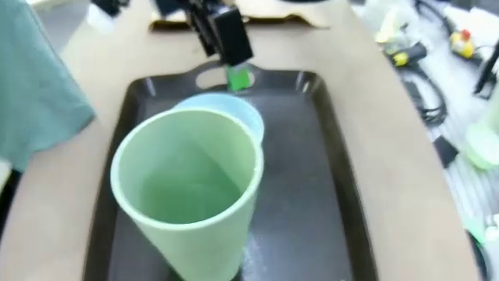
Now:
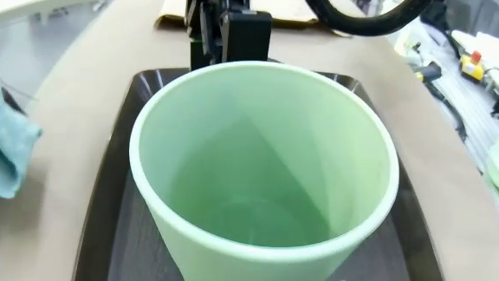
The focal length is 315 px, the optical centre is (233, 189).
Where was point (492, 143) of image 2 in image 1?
[473, 122]
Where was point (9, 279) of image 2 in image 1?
[39, 255]
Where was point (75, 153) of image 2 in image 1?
[85, 152]
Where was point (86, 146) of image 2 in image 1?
[93, 146]
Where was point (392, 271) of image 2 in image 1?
[332, 242]
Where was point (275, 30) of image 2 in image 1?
[254, 26]
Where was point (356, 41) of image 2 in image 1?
[334, 31]
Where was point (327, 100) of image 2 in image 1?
[232, 132]
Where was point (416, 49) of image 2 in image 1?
[403, 29]
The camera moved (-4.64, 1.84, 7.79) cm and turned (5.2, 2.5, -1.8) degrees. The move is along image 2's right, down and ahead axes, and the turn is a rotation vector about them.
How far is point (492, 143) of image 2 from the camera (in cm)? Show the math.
In image 1: (473, 122)
Lens distortion: too large to triangulate
Depth by eye ~ 59.2 cm
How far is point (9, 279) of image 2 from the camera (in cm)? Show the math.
In image 1: (39, 255)
Lens distortion: too large to triangulate
Depth by eye ~ 22.0 cm
